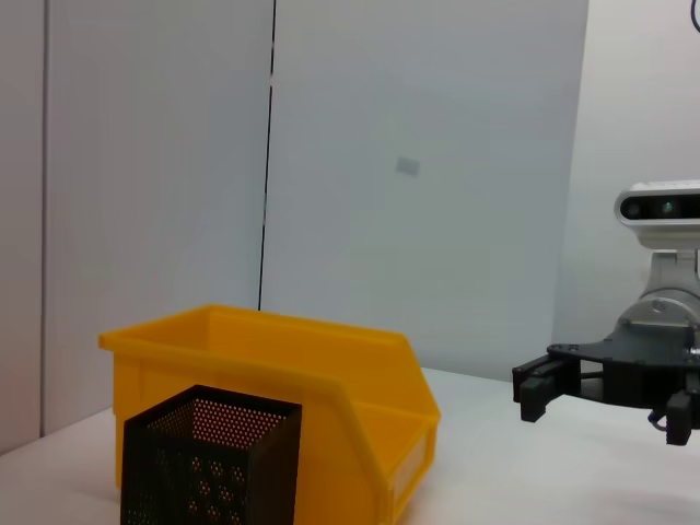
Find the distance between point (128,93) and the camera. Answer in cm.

About 65.5 centimeters

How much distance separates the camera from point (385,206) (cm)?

About 90.7 centimeters

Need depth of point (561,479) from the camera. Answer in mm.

About 568 millimeters

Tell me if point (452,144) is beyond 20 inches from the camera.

Yep

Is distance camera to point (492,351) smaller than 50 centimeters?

Nope

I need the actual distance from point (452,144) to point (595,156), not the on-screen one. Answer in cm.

About 148.4 centimeters

